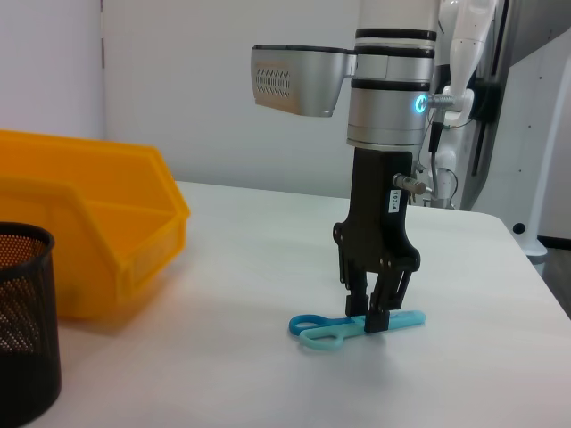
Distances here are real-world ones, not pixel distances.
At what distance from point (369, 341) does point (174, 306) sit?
0.170 meters

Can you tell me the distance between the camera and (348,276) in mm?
448

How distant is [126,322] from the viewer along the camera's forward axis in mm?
448

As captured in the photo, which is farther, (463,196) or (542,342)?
(463,196)

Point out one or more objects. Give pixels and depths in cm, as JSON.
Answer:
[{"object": "blue scissors", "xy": [321, 329], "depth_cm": 43.8}, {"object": "yellow bin", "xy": [135, 224], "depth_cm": 53.3}]

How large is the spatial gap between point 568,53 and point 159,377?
1.939m

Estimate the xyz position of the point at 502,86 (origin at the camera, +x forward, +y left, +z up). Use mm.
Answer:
(1921, -781, 457)

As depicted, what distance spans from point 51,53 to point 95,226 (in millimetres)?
423

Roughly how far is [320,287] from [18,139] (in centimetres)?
33.0

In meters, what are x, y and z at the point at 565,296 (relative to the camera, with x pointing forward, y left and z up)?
(2.085, -1.084, -0.305)

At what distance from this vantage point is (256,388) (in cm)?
37.8

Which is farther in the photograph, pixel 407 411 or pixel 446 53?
pixel 446 53

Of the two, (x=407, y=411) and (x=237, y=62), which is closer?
(x=407, y=411)

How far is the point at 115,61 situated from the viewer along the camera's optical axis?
0.864 meters

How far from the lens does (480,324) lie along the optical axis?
19.02 inches

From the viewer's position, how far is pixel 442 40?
194.4 centimetres

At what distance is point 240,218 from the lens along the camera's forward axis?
70.6cm

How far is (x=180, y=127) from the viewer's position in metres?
0.884
